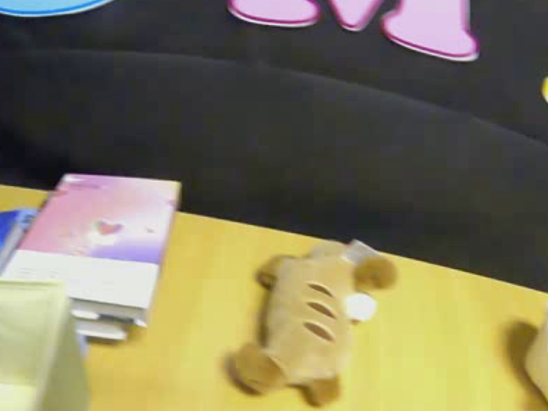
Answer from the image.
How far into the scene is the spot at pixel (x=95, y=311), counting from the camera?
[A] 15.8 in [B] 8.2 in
[A] 15.8 in
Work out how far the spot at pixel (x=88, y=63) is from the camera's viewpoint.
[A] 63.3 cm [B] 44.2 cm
[A] 63.3 cm
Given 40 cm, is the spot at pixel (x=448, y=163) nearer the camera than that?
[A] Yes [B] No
[B] No
